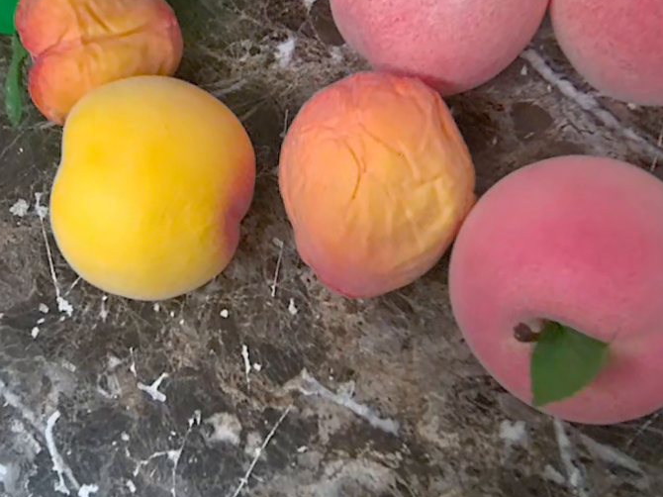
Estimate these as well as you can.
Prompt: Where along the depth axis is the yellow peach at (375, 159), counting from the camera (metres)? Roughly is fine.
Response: 0.22 metres

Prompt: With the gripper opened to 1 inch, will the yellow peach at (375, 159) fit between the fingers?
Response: no

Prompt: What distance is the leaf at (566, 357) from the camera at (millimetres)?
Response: 184 millimetres

